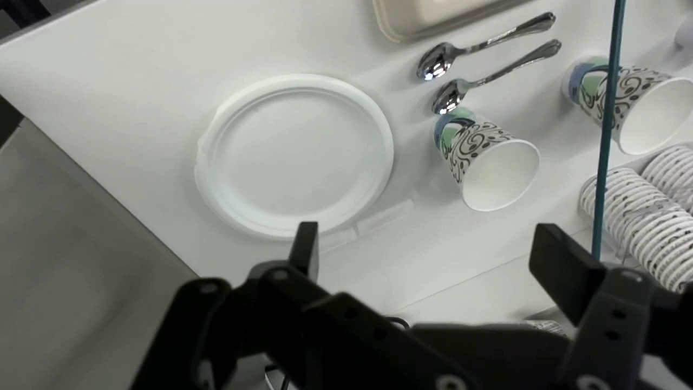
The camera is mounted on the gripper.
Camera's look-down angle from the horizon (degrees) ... 50°
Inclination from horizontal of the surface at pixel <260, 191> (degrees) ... 1°
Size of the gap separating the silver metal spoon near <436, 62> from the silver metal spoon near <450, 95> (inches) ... 0.8 inches
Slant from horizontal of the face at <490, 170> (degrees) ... 2°
